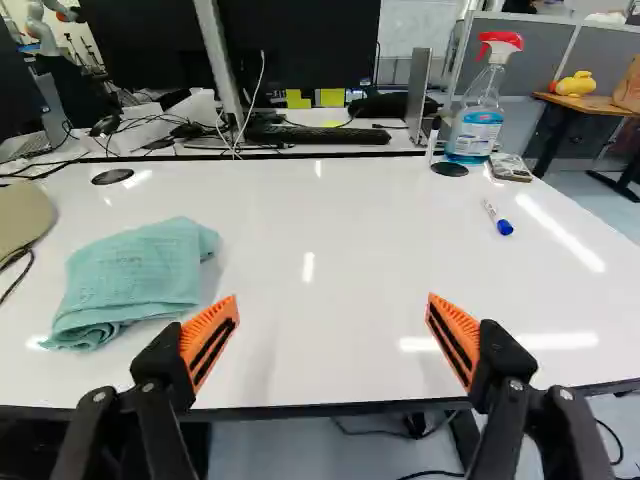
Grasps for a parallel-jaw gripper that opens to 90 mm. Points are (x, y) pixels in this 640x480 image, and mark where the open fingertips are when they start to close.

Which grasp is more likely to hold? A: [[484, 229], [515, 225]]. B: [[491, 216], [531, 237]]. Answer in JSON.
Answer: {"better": "A", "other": "slips"}

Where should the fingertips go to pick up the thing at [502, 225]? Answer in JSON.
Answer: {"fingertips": [[483, 220], [523, 241]]}

